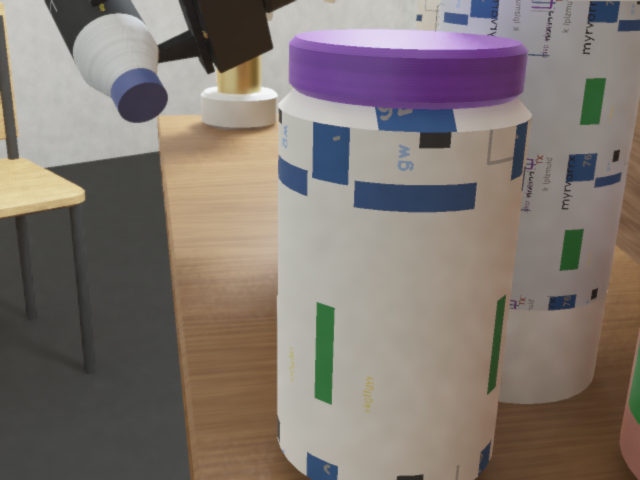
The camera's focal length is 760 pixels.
For the bottle at x=113, y=54 versus the jar at x=396, y=249, closer to the camera is the jar.
Seen from the camera, the spot at x=130, y=454 lies at a depth of 60.9 inches.
The spot at x=409, y=133 sits 7.5 inches from the camera.
The camera is separated from the spot at x=243, y=18 by 18.9 inches.
The camera is separated from the spot at x=261, y=375 by 12.2 inches.
The spot at x=260, y=105 sits 30.4 inches from the camera.
Seen from the camera, the spot at x=466, y=352 lies at a depth of 8.6 inches.
The distance from the bottle at x=113, y=54 to the spot at x=243, y=18 is 3.6 inches.
